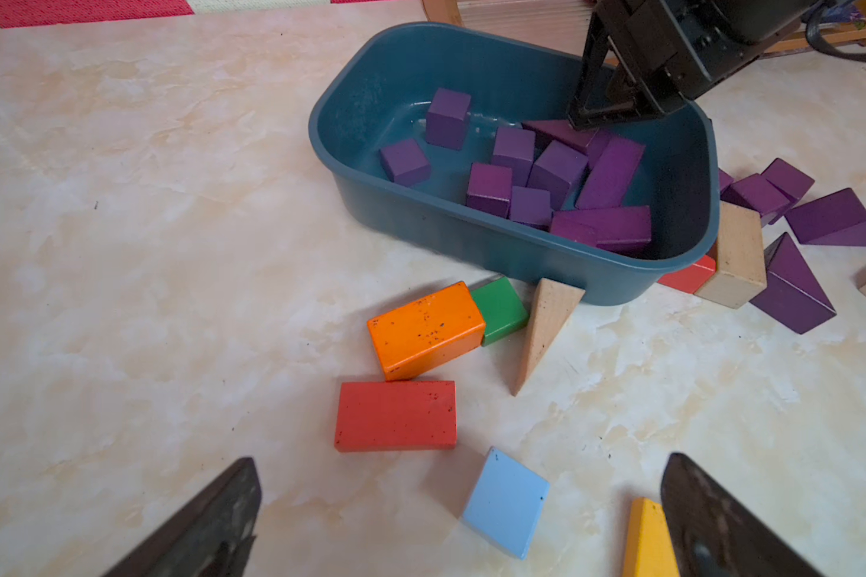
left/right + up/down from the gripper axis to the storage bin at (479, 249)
right 1 cm, down 2 cm
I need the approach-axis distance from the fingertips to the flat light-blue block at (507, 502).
around 4 cm
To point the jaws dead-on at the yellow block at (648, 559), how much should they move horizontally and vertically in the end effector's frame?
right 8 cm, down 10 cm
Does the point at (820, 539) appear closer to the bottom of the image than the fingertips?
yep
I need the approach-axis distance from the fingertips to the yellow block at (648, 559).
around 3 cm
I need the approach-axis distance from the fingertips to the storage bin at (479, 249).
around 15 cm
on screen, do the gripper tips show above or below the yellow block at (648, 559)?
above
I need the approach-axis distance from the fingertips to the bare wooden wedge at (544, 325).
around 11 cm
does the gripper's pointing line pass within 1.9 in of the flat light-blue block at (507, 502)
nope
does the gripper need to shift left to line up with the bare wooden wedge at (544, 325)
nope
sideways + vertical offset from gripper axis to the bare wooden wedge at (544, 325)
right 5 cm, down 4 cm
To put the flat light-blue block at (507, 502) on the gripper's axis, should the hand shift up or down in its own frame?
down
